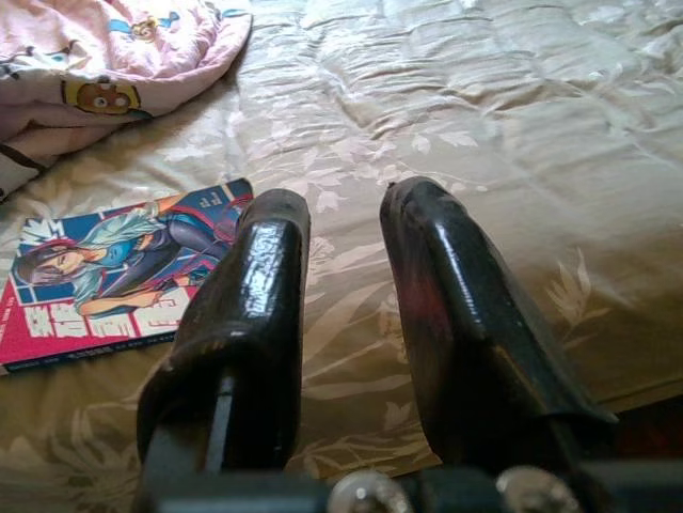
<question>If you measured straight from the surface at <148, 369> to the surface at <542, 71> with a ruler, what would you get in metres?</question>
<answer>0.575 m</answer>
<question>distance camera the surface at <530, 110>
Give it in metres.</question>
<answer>0.500 m</answer>
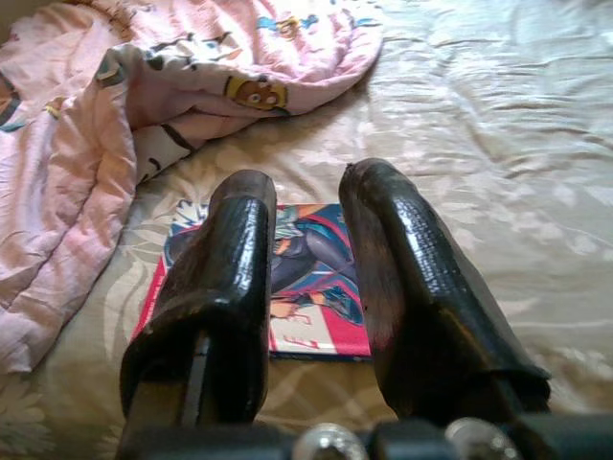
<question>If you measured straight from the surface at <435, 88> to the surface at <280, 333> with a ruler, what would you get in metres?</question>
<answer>0.429 m</answer>
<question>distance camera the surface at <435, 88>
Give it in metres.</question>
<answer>0.547 m</answer>
